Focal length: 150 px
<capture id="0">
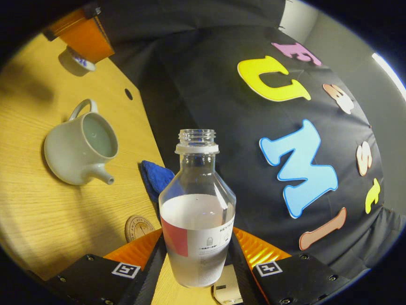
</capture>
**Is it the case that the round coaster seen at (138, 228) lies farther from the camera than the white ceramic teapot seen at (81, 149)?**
Yes

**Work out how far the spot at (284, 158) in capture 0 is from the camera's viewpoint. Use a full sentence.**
The camera is separated from the spot at (284, 158) in capture 0 by 51.1cm.

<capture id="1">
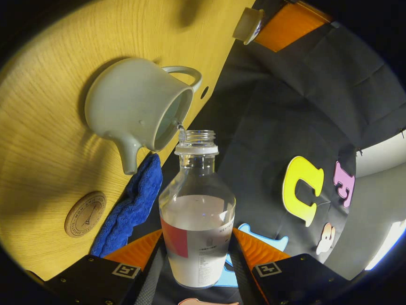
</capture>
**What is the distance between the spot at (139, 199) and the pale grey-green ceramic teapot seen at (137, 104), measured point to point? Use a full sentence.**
The spot at (139, 199) and the pale grey-green ceramic teapot seen at (137, 104) sit about 22.6cm from each other.

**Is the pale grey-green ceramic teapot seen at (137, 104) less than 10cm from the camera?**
Yes

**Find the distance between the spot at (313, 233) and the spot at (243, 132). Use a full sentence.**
A string stretched from the spot at (313, 233) to the spot at (243, 132) would measure 72.7cm.

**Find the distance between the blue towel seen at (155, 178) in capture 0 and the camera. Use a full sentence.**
The depth at the blue towel seen at (155, 178) in capture 0 is 32.0cm.

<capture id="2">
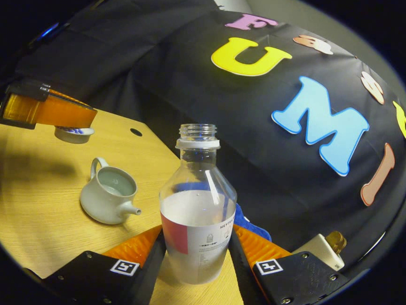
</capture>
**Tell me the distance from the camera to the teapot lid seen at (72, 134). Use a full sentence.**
The teapot lid seen at (72, 134) lies at roughly 13.8cm from the camera.

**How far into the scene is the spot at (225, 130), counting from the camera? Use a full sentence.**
Relative to the camera, the spot at (225, 130) sits at a depth of 55.7cm.

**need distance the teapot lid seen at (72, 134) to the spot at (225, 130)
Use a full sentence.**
The distance separating the teapot lid seen at (72, 134) and the spot at (225, 130) is roughly 49.2cm.

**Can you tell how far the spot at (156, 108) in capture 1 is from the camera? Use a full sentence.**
The estimated depth of the spot at (156, 108) in capture 1 from the camera is 7.3cm.

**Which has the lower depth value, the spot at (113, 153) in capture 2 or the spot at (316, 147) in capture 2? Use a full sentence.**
The nearer to the camera, of the spot at (113, 153) in capture 2 and the spot at (316, 147) in capture 2, is the spot at (113, 153) in capture 2.

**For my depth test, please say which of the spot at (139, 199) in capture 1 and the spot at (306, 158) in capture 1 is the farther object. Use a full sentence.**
Between the spot at (306, 158) in capture 1 and the spot at (139, 199) in capture 1, the one that lies farther from the camera is the spot at (306, 158) in capture 1.

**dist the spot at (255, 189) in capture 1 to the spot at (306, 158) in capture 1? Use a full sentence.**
The Euclidean distance from the spot at (255, 189) in capture 1 to the spot at (306, 158) in capture 1 measures 38.3cm.

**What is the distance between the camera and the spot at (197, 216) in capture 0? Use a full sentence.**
The distance between the lens and the spot at (197, 216) in capture 0 is 8.3cm.

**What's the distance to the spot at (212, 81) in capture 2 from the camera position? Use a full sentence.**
Along the camera's viewing axis, the spot at (212, 81) in capture 2 is 59.2cm out.

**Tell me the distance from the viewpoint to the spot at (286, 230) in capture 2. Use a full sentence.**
The distance between the lens and the spot at (286, 230) in capture 2 is 41.7cm.

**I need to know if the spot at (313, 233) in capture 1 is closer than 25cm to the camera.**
No

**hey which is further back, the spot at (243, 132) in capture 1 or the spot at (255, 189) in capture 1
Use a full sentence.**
Of the pair the spot at (243, 132) in capture 1 and the spot at (255, 189) in capture 1, the one farther out is the spot at (243, 132) in capture 1.

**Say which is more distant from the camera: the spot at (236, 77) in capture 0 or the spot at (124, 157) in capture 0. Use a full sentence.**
Of the spot at (236, 77) in capture 0 and the spot at (124, 157) in capture 0, the one sitting further away is the spot at (236, 77) in capture 0.

